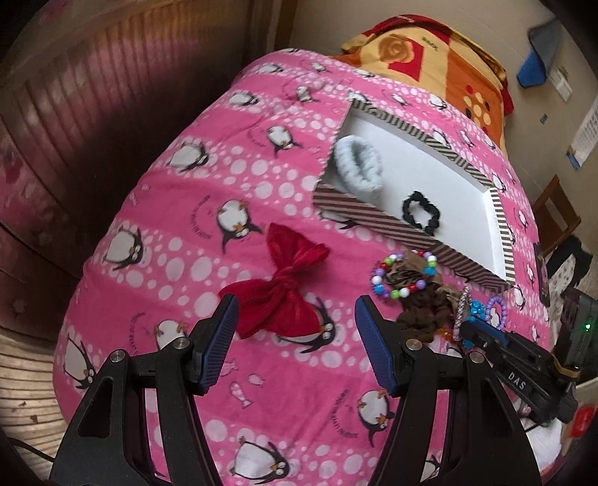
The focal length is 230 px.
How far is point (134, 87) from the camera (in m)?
0.241
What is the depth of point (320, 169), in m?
0.277
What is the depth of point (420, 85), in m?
0.415
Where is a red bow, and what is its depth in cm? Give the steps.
Position in the image: (279, 288)
Edges: (267, 330), (280, 224)
Size in the image = √((280 − 267)² + (330 − 224)²) = 107 px
Real size ≈ 9.4 cm
Depth = focal length × real size ÷ size in the image = 230 × 9.4 ÷ 107 = 20.2 cm
